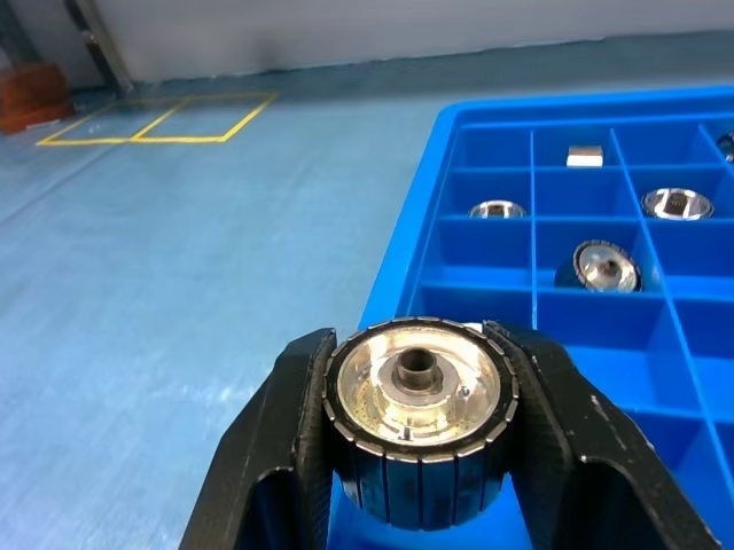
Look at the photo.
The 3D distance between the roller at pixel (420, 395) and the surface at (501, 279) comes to 0.181 meters.
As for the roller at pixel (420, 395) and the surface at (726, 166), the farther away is the surface at (726, 166).
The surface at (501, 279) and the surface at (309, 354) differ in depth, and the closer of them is the surface at (309, 354).
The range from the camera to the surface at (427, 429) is 0.075 meters.
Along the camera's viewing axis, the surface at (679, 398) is 0.156 meters out.
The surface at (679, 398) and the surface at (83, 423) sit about 0.300 meters from each other.
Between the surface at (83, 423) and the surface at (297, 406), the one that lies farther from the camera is the surface at (83, 423).
